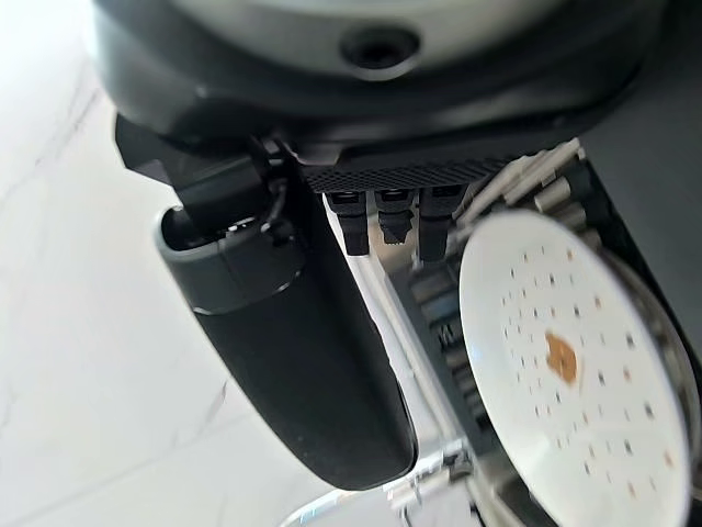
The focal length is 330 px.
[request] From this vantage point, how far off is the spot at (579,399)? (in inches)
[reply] 7.3 in.
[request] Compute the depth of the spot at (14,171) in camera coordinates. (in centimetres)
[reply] 51.6 cm.
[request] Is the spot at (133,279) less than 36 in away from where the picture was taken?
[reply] Yes.
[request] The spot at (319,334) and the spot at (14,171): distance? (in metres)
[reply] 0.716 m.
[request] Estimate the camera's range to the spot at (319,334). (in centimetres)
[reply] 6.1 cm.
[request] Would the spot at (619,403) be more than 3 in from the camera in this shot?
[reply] Yes.
